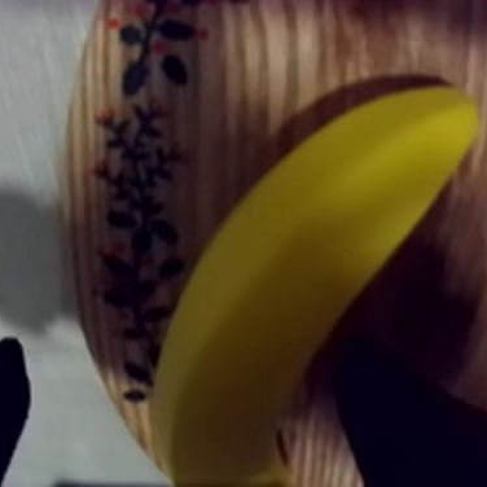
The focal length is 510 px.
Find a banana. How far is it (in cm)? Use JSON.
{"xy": [310, 236], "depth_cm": 9.4}
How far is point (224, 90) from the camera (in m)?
0.113
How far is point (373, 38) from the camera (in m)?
0.103
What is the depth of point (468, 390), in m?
0.138
